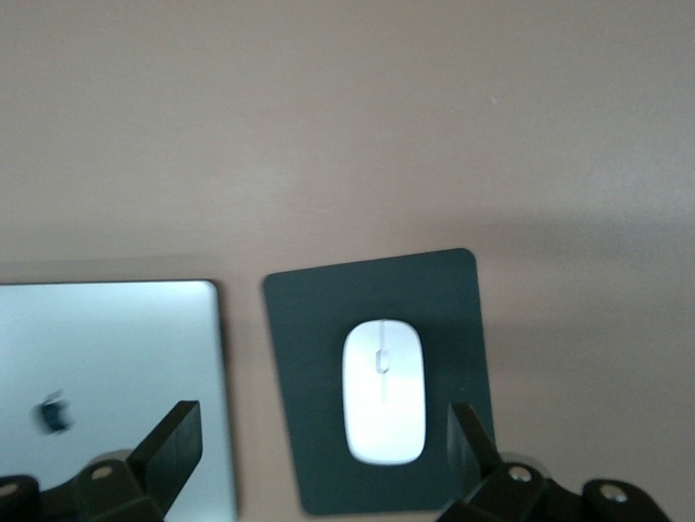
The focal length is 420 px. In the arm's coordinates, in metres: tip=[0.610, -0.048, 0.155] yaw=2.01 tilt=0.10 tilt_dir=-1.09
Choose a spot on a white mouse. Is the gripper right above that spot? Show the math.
White mouse: pixel (382, 352)
Going straight down, the gripper lands at: (357, 331)
Error right in the image ≈ 0.018 m
Error up in the image ≈ -0.015 m
Image right, in the arm's axes = (cos(yaw), sin(yaw)) = (cos(2.01), sin(2.01)) = (-0.425, 0.905)
Image up, in the arm's axes = (-sin(yaw), cos(yaw)) = (-0.905, -0.425)
Move = error right * image right + error up * image up = 0.018 * (-0.425, 0.905) + (-0.015) * (-0.905, -0.425) = (0.006, 0.023) m
Target = tip + move = (0.610, -0.048) + (0.006, 0.023) = (0.616, -0.025) m
Distance to move = sqrt(0.006^2 + 0.023^2) = 0.024 m
Lined up (within 0.02 m)? 0.024 >= 0.02, so no
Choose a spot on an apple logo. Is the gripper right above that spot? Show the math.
Apple logo: pixel (51, 410)
Going straight down, the gripper lands at: (357, 331)
Error right in the image ≈ -0.256 m
Error up in the image ≈ -0.071 m
Image right, in the arm's axes = (cos(yaw), sin(yaw)) = (cos(2.01), sin(2.01)) = (-0.425, 0.905)
Image up, in the arm's axes = (-sin(yaw), cos(yaw)) = (-0.905, -0.425)
Move = error right * image right + error up * image up = -0.256 * (-0.425, 0.905) + (-0.071) * (-0.905, -0.425) = (0.173, -0.202) m
Target = tip + move = (0.610, -0.048) + (0.173, -0.202) = (0.783, -0.250) m
Distance to move = sqrt(0.173^2 + (-0.202)^2) = 0.266 m
Lined up (within 0.02 m)? 0.266 >= 0.02, so no
